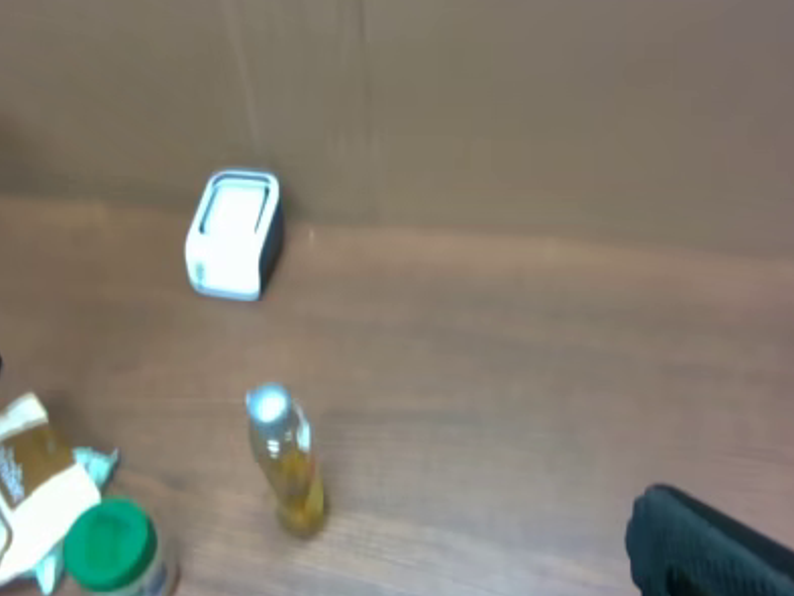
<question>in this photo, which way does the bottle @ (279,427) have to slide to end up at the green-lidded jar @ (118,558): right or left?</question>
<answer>Left</answer>
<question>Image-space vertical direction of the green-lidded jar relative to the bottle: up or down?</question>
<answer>Down</answer>
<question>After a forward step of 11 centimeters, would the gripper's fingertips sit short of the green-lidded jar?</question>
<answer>Yes</answer>
